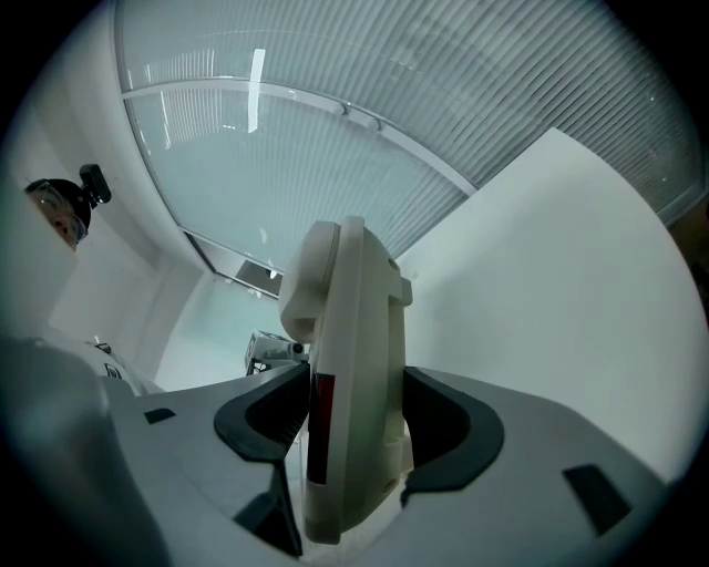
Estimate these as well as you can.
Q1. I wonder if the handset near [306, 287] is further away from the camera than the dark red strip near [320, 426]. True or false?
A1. True.

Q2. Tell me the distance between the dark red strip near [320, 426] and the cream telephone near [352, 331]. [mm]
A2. 52 millimeters.

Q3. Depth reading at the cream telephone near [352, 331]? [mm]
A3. 81 millimeters.

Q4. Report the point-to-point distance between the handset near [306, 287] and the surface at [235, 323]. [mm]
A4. 2114 millimeters.

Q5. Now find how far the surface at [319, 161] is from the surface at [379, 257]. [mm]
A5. 510 millimeters.

